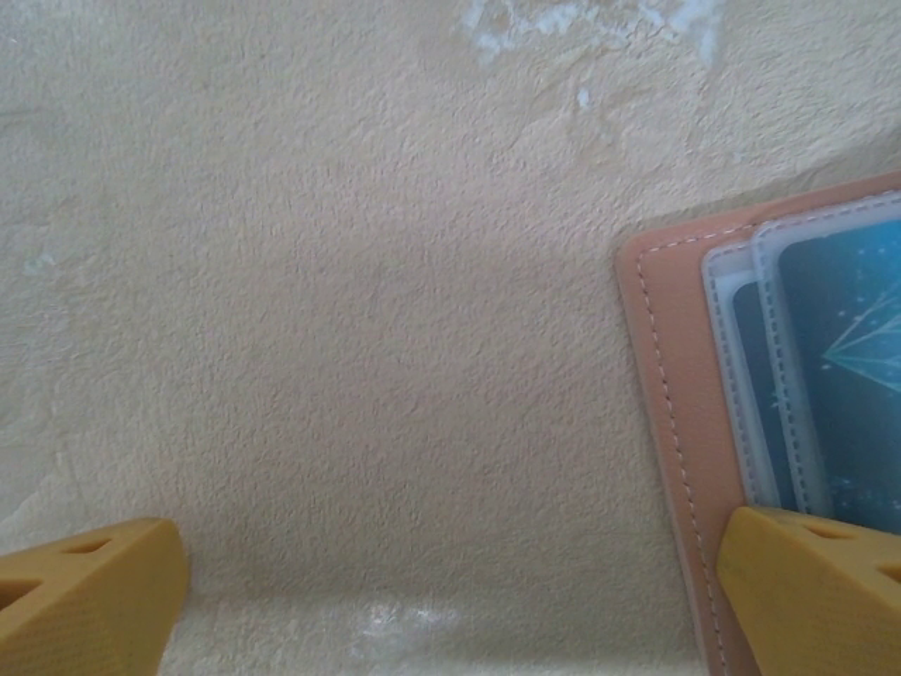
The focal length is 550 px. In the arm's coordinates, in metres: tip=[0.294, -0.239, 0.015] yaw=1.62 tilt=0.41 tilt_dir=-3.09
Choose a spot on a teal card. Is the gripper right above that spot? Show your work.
Teal card: at (853, 380)
Spot straight below the gripper: (449, 531)
Error right in the image: about 0.060 m
Error up in the image: about 0.028 m
Image right, in the arm's axes = (cos(yaw), sin(yaw)) = (cos(1.62), sin(1.62)) = (-0.049, 0.999)
Image up, in the arm's axes = (-sin(yaw), cos(yaw)) = (-0.999, -0.049)
Move = error right * image right + error up * image up = 0.060 * (-0.049, 0.999) + 0.028 * (-0.999, -0.049) = (-0.031, 0.059) m
New position = tip + move = (0.294, -0.239) + (-0.031, 0.059) = (0.263, -0.180) m
Length of the move = sqrt((-0.031)^2 + 0.059^2) = 0.067 m
Lined up (within 0.02 m)? 0.067 >= 0.02, so no
